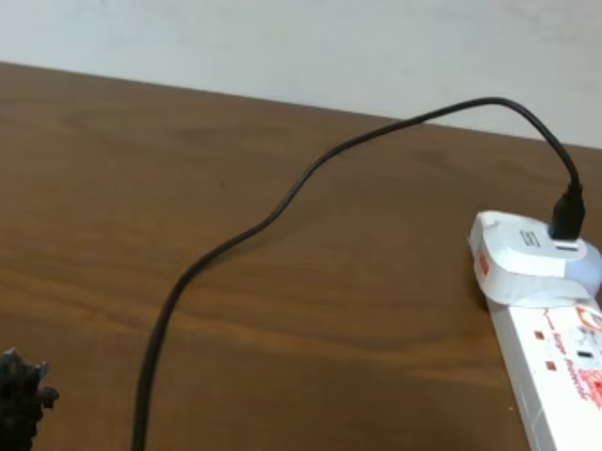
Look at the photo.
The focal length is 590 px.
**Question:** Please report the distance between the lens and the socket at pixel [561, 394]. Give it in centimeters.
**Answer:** ~28.3 cm

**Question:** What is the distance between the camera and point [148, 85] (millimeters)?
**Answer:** ~602 mm

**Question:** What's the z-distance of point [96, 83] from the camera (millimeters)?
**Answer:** ~594 mm

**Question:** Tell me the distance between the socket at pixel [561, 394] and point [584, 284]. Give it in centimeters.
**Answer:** ~7.2 cm

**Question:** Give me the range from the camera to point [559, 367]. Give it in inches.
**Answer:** ~11.7 in

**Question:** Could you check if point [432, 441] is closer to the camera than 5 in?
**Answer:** No

